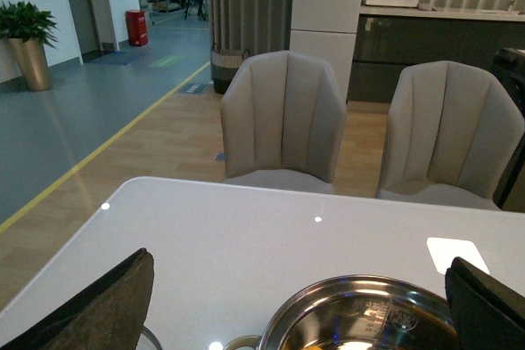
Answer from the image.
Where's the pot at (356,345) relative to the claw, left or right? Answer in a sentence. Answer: To bring the tool in line with the pot at (356,345), nudge it right.
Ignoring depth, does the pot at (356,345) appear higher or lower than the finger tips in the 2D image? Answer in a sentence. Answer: In the 2D image, the pot at (356,345) appears lower than the finger tips.
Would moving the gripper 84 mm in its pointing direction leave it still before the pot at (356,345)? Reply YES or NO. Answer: YES.
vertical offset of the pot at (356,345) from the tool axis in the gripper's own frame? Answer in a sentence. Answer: Relative to where the jaws point in the wrist view, the pot at (356,345) is 280 mm down.
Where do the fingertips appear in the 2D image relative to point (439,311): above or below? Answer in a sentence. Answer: In the 2D image, the fingertips are above point (439,311).
